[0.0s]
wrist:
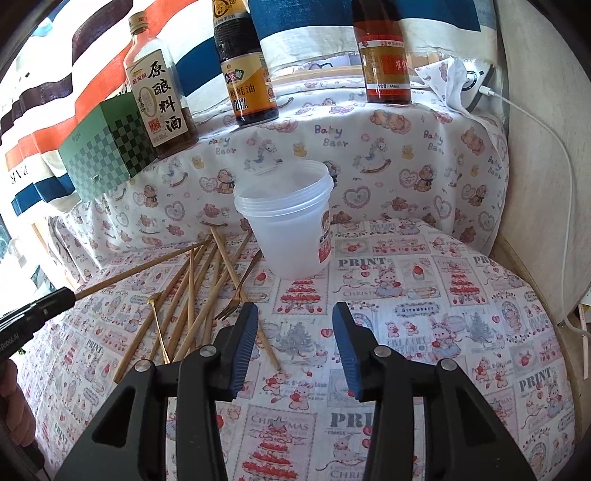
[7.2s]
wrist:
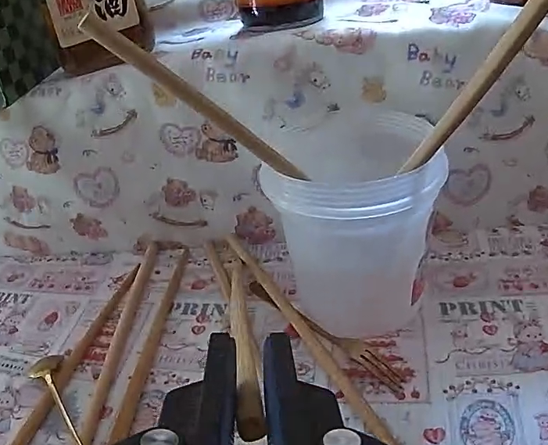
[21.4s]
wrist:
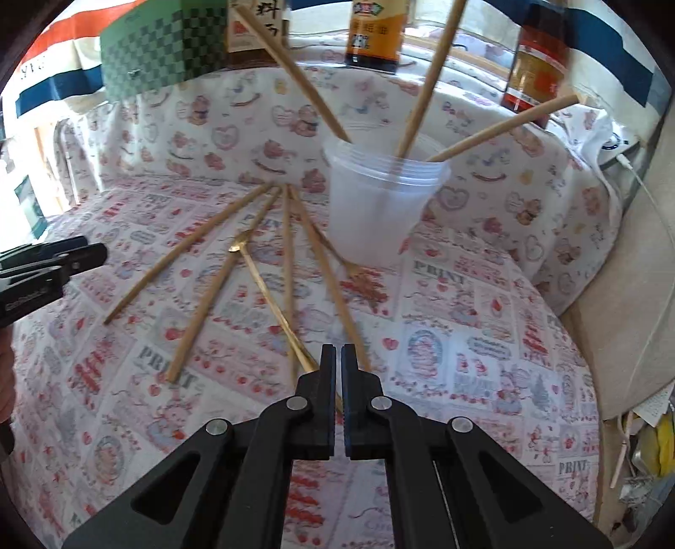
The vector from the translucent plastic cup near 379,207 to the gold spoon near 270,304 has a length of eleven centimetres.
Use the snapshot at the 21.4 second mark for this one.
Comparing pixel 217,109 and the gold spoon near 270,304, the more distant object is pixel 217,109.
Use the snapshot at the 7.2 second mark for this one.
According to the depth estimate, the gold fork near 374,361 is twenty-five centimetres from the camera.
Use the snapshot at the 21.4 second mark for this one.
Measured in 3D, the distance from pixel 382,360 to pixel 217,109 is thirty centimetres.
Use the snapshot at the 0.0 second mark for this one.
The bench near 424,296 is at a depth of nineteen centimetres.
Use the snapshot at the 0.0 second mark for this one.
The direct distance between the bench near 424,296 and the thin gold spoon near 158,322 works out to thirty centimetres.
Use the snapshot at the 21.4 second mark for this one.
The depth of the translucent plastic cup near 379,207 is seventeen centimetres.
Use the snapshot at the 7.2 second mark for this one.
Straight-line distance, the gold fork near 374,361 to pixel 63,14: twenty-nine centimetres.
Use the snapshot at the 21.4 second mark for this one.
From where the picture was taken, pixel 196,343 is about sixteen centimetres away.
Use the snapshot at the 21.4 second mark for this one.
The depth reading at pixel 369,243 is twenty-one centimetres.
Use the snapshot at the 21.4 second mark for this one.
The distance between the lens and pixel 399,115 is twenty centimetres.
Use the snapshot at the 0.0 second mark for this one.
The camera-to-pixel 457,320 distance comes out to sixteen centimetres.
